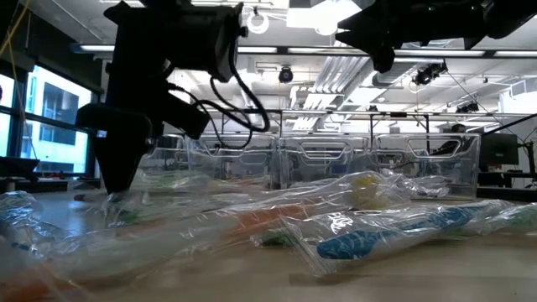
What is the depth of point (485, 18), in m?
0.42
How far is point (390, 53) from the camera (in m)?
0.49
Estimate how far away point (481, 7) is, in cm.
40.3
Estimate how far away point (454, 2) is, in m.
0.41
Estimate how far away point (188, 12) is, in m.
0.29
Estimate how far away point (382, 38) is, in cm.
46.5
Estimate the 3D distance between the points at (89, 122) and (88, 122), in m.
0.001
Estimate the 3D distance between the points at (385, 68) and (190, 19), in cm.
37.6
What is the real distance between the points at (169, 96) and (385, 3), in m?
0.34
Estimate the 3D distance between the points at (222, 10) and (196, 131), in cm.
13.0
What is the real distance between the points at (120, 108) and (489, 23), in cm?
52.3
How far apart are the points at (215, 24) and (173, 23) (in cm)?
4.5
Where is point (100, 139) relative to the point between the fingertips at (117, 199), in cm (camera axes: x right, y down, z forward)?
0.5, -6.5, -4.0
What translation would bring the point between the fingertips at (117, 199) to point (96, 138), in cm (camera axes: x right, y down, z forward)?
0.2, -6.6, -4.1
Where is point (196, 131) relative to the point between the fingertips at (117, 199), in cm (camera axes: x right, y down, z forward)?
8.7, -7.6, 0.3
